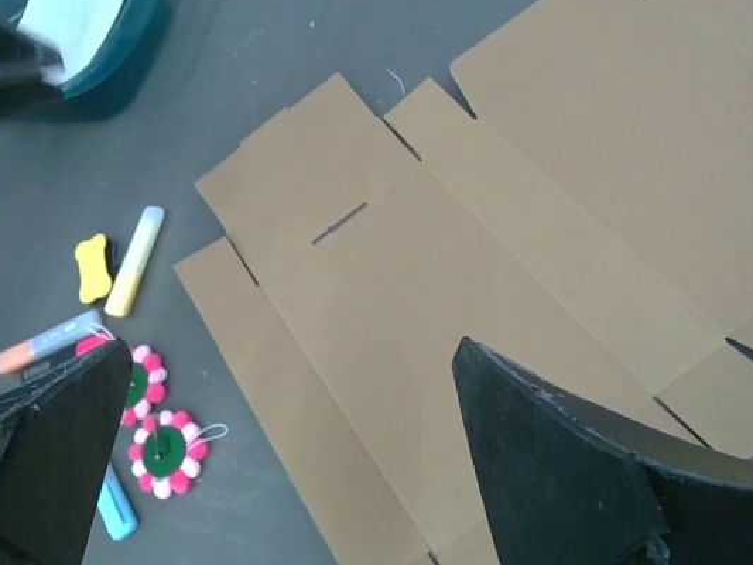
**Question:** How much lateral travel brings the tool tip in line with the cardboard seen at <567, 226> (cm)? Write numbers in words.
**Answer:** Twenty-one centimetres to the right.

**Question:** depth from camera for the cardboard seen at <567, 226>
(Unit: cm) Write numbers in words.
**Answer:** Forty-three centimetres.

